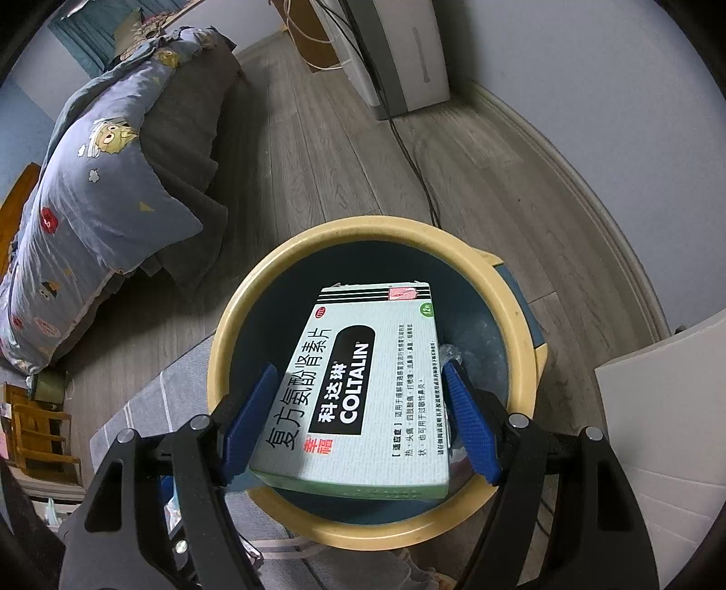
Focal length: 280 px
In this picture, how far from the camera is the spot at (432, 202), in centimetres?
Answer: About 52.3 cm from the camera.
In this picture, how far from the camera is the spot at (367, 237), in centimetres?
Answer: About 22.5 cm from the camera.
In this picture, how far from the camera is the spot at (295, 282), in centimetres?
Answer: About 25.8 cm from the camera.
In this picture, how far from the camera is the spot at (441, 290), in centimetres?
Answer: About 23.6 cm from the camera.
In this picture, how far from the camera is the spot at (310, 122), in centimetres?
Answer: About 77.2 cm from the camera.
